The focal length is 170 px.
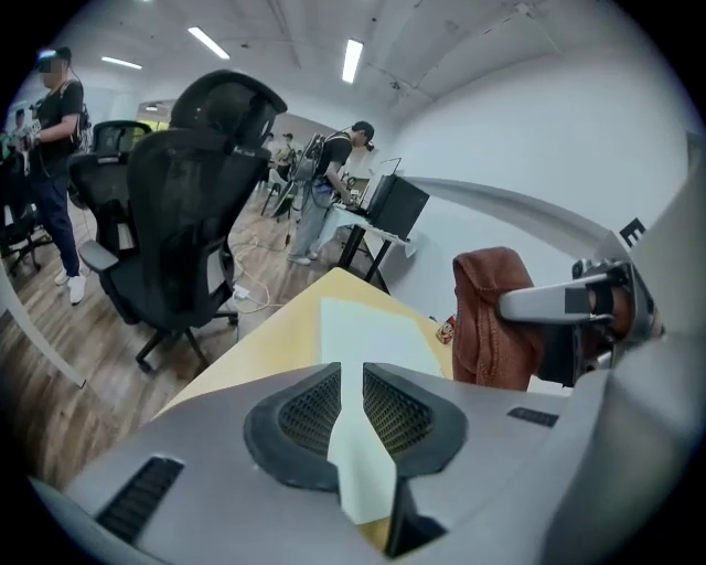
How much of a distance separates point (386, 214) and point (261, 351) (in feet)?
4.679

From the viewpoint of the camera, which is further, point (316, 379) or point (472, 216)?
point (472, 216)

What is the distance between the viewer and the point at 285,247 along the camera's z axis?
6.669 feet

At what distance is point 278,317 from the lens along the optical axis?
30.8 centimetres

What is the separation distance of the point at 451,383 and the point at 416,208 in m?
1.587

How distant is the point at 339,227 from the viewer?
147.5 cm

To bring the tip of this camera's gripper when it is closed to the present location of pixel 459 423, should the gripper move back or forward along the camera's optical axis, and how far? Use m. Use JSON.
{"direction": "back", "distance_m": 0.067}

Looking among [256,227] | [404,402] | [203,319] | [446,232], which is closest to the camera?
[404,402]

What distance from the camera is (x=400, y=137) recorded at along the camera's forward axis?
2951 millimetres

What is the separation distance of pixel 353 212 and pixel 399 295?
1.056m

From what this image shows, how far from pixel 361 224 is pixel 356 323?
1231 millimetres

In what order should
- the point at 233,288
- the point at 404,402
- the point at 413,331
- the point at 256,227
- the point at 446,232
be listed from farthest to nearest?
the point at 256,227 > the point at 446,232 > the point at 233,288 > the point at 413,331 > the point at 404,402

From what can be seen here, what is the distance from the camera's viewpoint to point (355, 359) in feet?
0.776

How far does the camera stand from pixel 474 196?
1.188m

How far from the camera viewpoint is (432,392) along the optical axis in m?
0.065

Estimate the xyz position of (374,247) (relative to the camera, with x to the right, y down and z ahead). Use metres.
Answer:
(0.364, -0.623, 2.999)

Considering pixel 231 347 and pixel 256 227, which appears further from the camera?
pixel 256 227

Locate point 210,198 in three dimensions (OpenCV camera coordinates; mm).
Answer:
(-425, -247, 368)

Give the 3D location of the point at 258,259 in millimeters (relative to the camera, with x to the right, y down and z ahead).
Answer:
(-1009, -230, 1604)

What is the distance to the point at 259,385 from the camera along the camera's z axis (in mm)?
73

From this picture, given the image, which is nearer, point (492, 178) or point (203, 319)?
point (203, 319)

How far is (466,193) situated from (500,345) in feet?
5.752

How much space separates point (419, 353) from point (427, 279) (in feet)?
4.374

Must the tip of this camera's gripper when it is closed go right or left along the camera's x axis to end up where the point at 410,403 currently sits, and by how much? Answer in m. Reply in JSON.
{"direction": "right", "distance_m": 0.018}

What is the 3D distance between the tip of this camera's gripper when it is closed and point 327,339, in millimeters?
150

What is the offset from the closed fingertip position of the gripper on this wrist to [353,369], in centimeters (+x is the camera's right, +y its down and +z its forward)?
(-0.9, 7.1, 11.1)

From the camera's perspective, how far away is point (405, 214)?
141.1 centimetres
